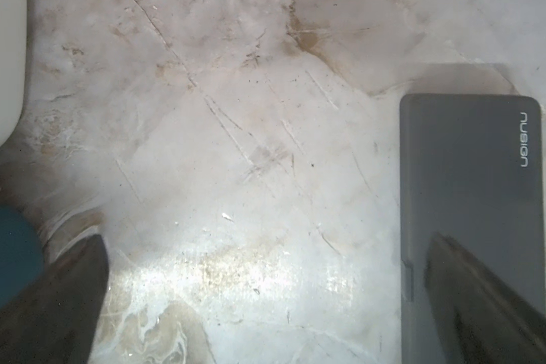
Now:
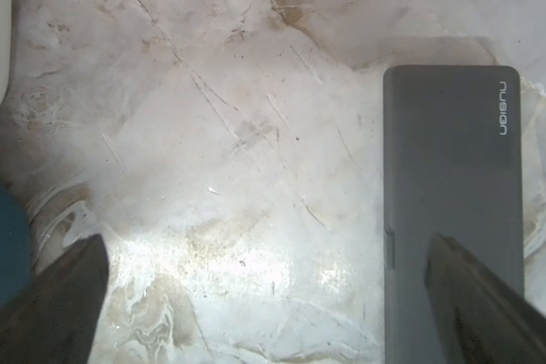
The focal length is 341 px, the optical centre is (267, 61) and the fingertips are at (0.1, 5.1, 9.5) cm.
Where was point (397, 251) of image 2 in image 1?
[415, 284]
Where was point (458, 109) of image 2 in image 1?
[478, 139]
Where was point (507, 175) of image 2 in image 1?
[528, 208]
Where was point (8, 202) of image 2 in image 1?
[21, 227]
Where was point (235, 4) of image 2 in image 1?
[250, 28]
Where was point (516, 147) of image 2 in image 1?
[537, 178]
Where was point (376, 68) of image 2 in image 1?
[392, 95]
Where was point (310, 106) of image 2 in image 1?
[326, 132]
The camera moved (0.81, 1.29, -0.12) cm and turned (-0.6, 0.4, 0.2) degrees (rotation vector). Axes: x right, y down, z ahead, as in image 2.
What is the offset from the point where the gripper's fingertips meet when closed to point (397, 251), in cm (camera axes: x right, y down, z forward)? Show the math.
Same point in image 1: (415, 284)
Lens distortion: small, but non-square pixels can throw off triangulation
Depth ≈ 18.9 cm
Right of the camera ≈ 7.2 cm
Down from the camera ≈ 9.9 cm
From the fingertips = (right, down, depth) − fingertips = (7.2, 9.9, 18.9) − (0.1, 5.1, 9.5) = (7.1, 4.8, 9.4) cm
Between the fingers? no
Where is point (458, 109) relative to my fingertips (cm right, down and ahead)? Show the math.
Same point in image 1: (478, 139)
Lens distortion: small
Without the rotation = (478, 139) rotated by (0.6, -0.4, -0.2) degrees = (475, 134)
Disparity in y = 134 − 109 = 25 px
Pixels from centre = 134 − 61 = 73 px
Depth = (focal length × move down − pixels from centre × move ahead) / disparity = (341 × 1.29 − 73 × (-0.12)) / 25 = (439.89 − (-8.76)) / 25 = 448.65 / 25 = 17.9 cm
Right of the camera = (x − centre x) × depth / focal length = (458 − 267) × 17.9 / 341 = 10.0 cm
Down from the camera = (y − centre y) × depth / focal length = (109 − 61) × 17.9 / 341 = 2.5 cm
From the fingertips = (right, down, depth) − fingertips = (10.0, 2.5, 17.9) − (0.1, 5.1, 9.5) = (9.9, -2.6, 8.4) cm
Between the fingers? no
